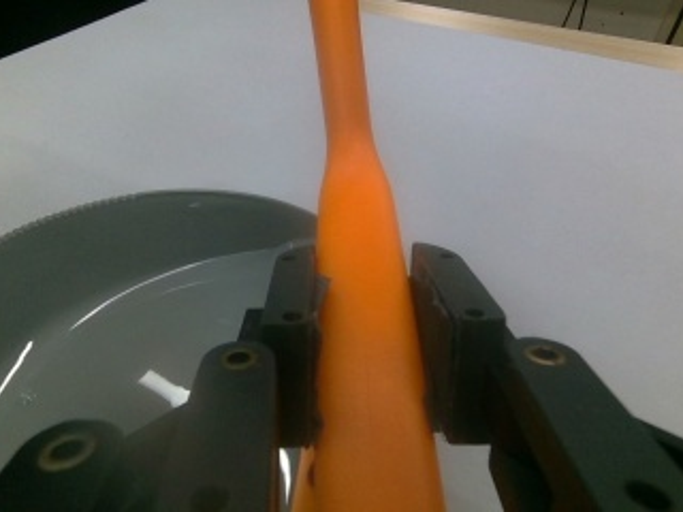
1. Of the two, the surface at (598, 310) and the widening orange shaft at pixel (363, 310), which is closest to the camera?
the widening orange shaft at pixel (363, 310)
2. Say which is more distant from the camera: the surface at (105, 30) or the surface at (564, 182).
the surface at (105, 30)
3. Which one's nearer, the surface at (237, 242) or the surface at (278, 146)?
the surface at (237, 242)
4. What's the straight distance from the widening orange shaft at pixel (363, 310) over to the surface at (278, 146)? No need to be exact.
roughly 19 centimetres
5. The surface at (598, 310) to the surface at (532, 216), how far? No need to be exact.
roughly 6 centimetres
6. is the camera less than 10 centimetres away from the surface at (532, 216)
no
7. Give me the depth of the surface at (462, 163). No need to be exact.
roughly 25 centimetres
